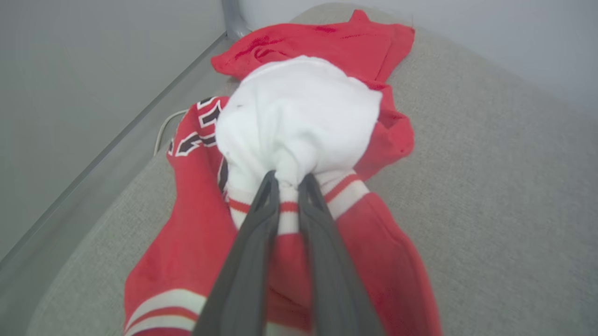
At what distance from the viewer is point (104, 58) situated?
1.363 feet

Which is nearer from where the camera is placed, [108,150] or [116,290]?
[116,290]

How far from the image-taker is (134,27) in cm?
43.3

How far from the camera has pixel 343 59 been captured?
230 millimetres

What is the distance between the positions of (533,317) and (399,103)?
0.200 m

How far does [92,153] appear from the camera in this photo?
50.0 centimetres

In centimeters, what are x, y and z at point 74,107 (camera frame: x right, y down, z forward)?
(-42.5, -10.2, 41.6)

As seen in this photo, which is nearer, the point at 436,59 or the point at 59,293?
the point at 59,293

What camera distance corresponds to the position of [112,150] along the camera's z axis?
0.537 m

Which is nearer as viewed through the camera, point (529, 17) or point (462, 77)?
point (462, 77)

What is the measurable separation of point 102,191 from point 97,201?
0.089 feet

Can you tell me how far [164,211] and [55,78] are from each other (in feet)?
1.300

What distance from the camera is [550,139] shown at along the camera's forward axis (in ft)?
0.730

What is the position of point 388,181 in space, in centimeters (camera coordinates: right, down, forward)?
(7.6, 1.8, 19.2)

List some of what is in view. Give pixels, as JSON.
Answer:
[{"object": "garment", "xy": [299, 107]}]

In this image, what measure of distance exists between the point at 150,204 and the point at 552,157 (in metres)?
0.377

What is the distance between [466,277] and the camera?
16.4cm

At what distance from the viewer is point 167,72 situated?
0.563m
